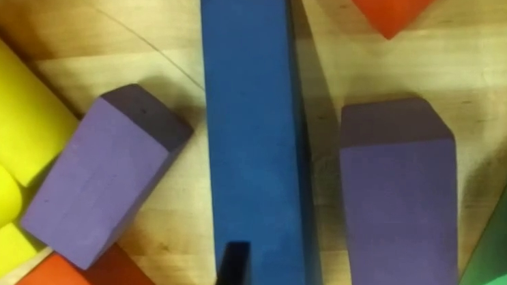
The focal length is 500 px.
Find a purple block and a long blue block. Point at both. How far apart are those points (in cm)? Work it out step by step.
Purple block: at (398, 161), depth ≈ 15.8 cm
Long blue block: at (258, 139), depth ≈ 20.0 cm
Offset across the image ≈ 4.9 cm
Depth offset = 20.0 - 15.8 = 4.2 cm
Total distance = √(offset across the image² + depth offset²) = √(4.9² + 4.2²) = 6.5 cm
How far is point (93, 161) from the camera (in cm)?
21.2
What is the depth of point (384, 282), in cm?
17.4
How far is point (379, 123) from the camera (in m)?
0.187
